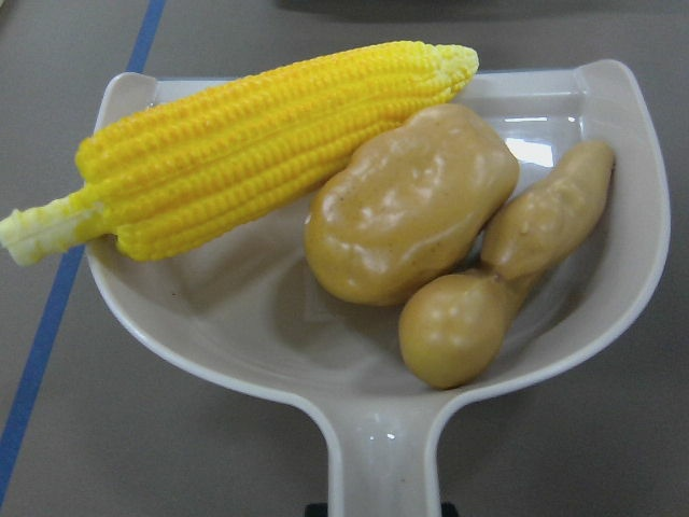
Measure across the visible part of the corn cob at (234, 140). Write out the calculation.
Real size ≈ 4.8 cm
Edge pixels: (215, 86), (261, 215)
Apparent size = √((261 - 215)² + (215 - 86)²) = 137 px
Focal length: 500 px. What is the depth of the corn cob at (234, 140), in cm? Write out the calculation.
Depth = focal length · real size / apparent size = 500 · 4.8 / 137 = 17.5 cm
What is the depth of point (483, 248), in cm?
18.2
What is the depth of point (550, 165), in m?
0.22
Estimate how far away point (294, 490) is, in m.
0.21
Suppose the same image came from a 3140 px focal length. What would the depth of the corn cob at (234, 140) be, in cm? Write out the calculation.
Depth = focal length · real size / apparent size = 3140 · 4.8 / 137 = 110.0 cm
